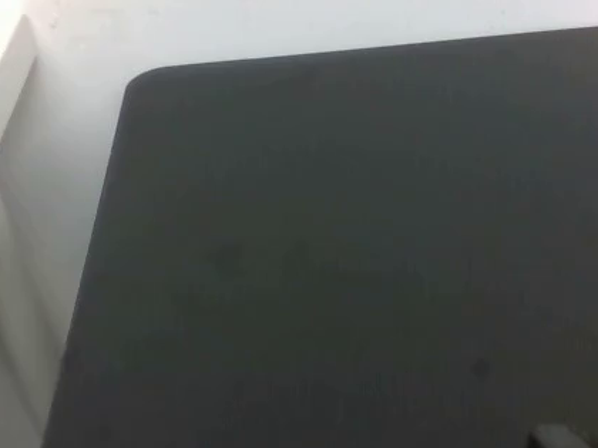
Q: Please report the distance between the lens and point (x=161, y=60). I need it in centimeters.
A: 71.1
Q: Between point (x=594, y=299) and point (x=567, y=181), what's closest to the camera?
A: point (x=594, y=299)
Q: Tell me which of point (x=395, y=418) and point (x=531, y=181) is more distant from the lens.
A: point (x=531, y=181)
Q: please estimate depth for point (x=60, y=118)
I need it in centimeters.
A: 74.0
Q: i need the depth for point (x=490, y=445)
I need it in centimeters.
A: 38.6
